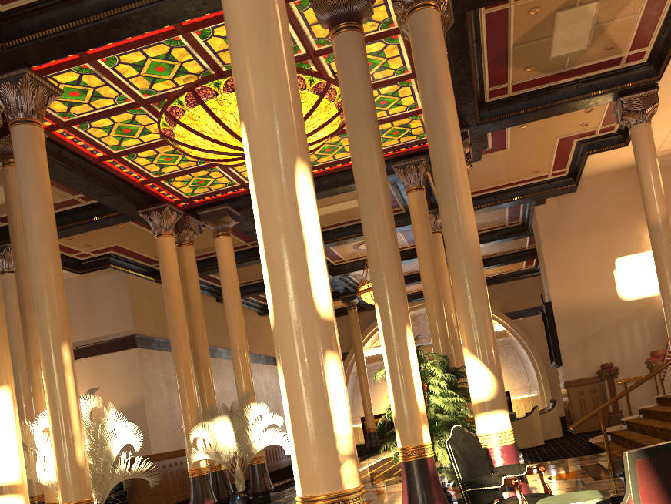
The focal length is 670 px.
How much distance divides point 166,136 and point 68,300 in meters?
8.41

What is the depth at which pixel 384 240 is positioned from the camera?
7036 millimetres

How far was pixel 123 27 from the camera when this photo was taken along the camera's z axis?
7986mm

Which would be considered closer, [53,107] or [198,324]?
[53,107]

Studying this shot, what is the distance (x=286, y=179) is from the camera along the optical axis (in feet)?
12.1

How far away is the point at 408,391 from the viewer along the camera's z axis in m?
6.64

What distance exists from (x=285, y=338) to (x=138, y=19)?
18.3 ft

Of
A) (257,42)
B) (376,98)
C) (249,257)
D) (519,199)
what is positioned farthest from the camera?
(249,257)

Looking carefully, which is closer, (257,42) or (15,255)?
(257,42)

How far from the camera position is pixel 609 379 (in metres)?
15.6

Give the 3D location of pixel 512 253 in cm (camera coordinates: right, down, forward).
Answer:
(627, 4, 2375)

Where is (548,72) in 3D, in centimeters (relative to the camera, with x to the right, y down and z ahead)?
(336, -280, 1118)

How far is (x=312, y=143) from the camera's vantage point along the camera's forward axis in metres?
11.2

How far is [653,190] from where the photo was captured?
11.3 meters

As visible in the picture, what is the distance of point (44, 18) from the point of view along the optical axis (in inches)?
313

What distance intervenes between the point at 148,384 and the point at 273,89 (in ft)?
47.0

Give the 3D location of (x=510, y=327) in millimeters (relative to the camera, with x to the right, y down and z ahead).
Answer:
(7329, 3084, 27449)

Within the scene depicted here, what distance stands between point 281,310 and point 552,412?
13.6 m

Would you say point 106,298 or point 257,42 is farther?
point 106,298

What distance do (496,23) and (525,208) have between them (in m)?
9.46

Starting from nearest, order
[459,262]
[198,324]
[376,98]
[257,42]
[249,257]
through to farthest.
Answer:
[257,42], [459,262], [376,98], [198,324], [249,257]

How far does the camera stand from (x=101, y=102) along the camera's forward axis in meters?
9.97

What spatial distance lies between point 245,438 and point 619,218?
10761 mm
